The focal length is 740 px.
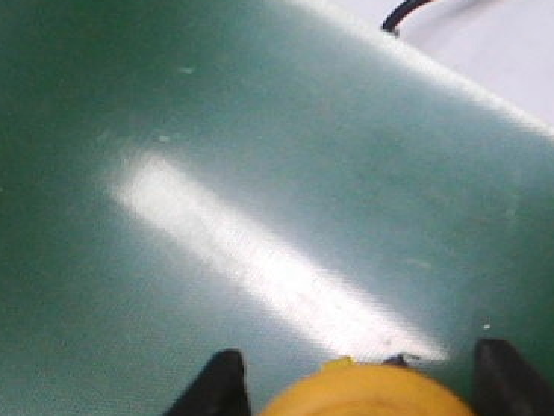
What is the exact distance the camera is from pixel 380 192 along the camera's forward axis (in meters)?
0.191

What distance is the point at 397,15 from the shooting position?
25.5 cm

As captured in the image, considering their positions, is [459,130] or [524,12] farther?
[524,12]

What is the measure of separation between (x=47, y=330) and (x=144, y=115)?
61 millimetres

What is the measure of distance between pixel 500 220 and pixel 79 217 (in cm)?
11.0

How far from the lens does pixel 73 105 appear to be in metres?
0.212

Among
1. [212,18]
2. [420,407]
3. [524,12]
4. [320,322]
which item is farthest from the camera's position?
[524,12]

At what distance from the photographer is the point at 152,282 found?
19.7 cm

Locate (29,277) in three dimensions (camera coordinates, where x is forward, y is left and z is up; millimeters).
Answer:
(203, 64, -18)

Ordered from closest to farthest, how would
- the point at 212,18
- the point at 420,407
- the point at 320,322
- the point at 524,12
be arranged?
1. the point at 420,407
2. the point at 320,322
3. the point at 212,18
4. the point at 524,12

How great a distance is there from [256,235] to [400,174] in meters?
0.040

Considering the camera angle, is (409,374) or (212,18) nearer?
(409,374)

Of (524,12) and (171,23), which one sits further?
(524,12)

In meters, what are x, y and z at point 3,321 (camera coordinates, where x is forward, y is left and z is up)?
(0.201, 0.070, -0.029)

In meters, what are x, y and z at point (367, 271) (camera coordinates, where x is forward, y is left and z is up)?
(0.187, -0.023, -0.016)

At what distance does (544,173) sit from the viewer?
0.184 metres

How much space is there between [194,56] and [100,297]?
6.9 centimetres

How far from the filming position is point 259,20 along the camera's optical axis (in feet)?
0.680

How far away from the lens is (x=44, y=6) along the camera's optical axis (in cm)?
22.1

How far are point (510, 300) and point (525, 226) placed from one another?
1.9cm

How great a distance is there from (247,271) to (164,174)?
0.115 feet

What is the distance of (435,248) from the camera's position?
0.608 feet

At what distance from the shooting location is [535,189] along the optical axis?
0.601 ft
